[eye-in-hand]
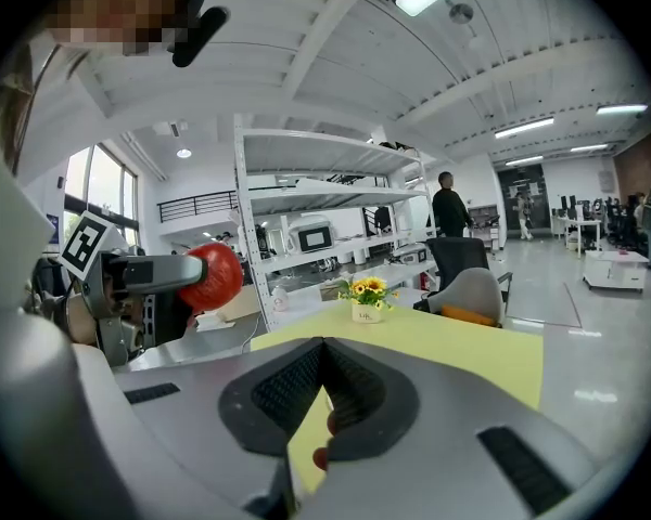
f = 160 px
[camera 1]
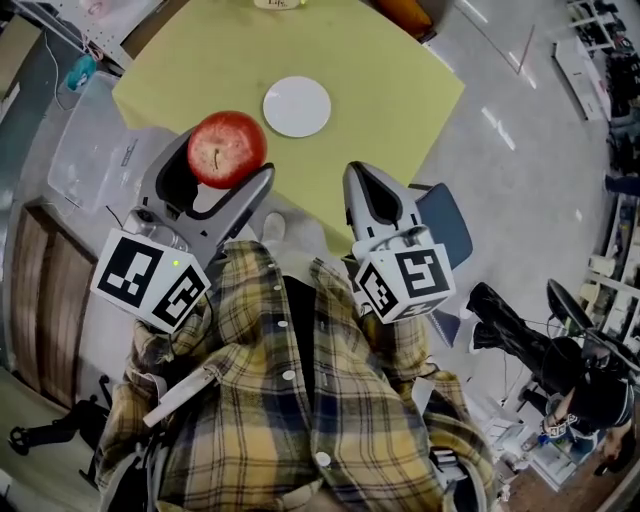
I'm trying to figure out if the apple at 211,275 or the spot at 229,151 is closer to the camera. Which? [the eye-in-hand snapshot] apple at 211,275
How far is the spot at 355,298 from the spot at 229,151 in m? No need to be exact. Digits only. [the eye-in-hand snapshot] 7.5
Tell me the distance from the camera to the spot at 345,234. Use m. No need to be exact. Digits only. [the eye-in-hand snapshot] 4.5
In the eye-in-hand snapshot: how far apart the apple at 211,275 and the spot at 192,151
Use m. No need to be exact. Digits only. 7.8
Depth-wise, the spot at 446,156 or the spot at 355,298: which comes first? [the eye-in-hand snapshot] spot at 355,298
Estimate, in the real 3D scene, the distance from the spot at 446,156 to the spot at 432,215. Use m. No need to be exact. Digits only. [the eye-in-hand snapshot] 3.2
